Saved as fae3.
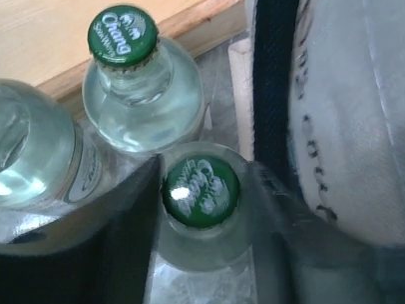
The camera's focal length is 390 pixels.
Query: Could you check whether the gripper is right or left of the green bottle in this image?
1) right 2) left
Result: 1
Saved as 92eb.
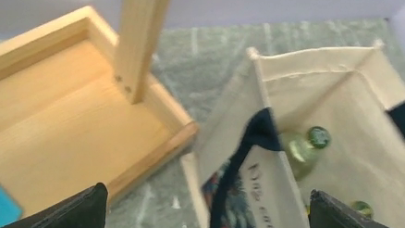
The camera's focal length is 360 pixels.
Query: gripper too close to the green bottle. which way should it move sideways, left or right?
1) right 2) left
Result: 2
